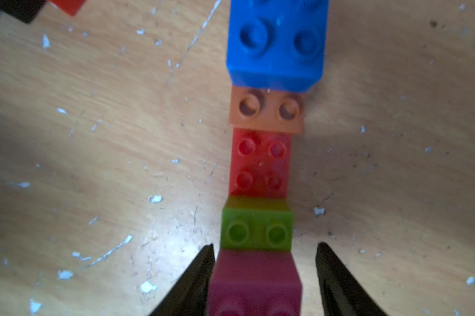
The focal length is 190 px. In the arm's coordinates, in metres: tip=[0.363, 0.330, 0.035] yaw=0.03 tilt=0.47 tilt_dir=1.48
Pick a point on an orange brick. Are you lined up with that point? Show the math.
Orange brick: at (272, 110)
Spot straight below the gripper: (257, 231)
Offset right in the image ≈ 0.005 m
Offset up in the image ≈ 0.067 m
Image right, in the arm's axes = (cos(yaw), sin(yaw)) = (cos(0.03), sin(0.03)) = (1.000, 0.030)
Image up, in the arm's axes = (-sin(yaw), cos(yaw)) = (-0.030, 1.000)
Move = offset right × image right + offset up × image up = 0.005 × (1.000, 0.030) + 0.067 × (-0.030, 1.000) = (0.003, 0.067) m
New position = tip + move = (0.363, 0.330) + (0.003, 0.067) = (0.366, 0.397) m
Distance to move = √(0.003² + 0.067²) = 0.067 m
Lined up (within 0.02 m)? 0.067 ≥ 0.02, so no
